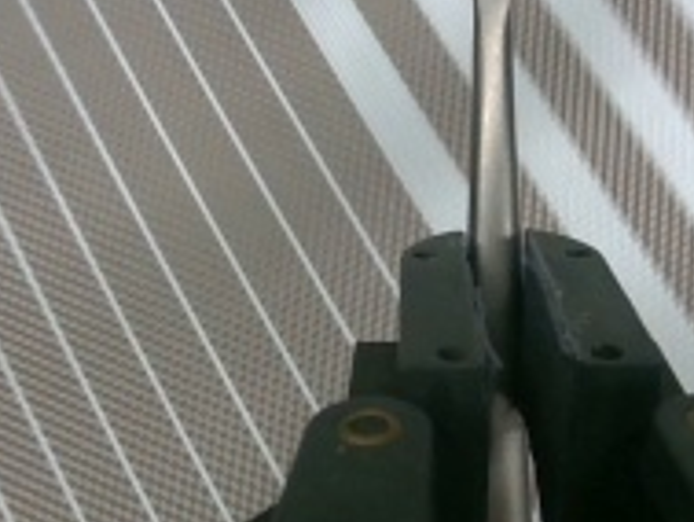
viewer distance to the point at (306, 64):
17.2 cm
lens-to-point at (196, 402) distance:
16.6 cm
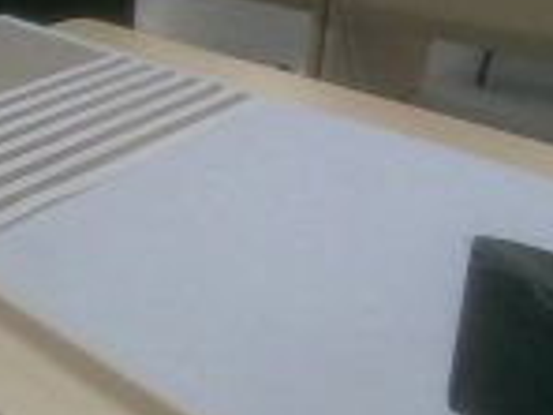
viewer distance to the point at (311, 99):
59.8 cm
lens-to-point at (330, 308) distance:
36.6 cm
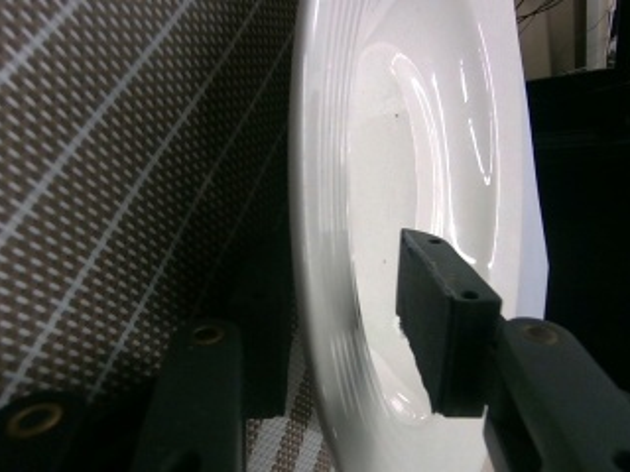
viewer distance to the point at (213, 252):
9.5 cm
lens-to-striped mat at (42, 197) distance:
6.4 cm
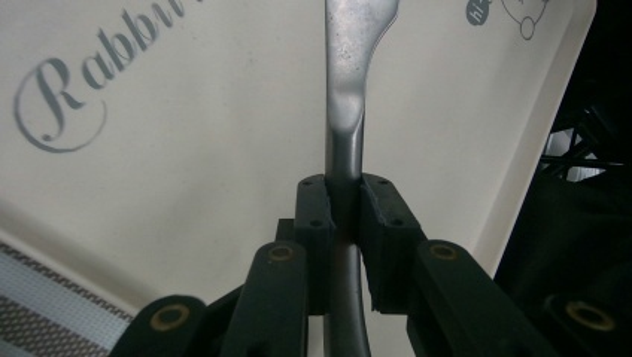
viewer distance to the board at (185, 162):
14.0 cm
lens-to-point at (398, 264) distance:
6.6 cm
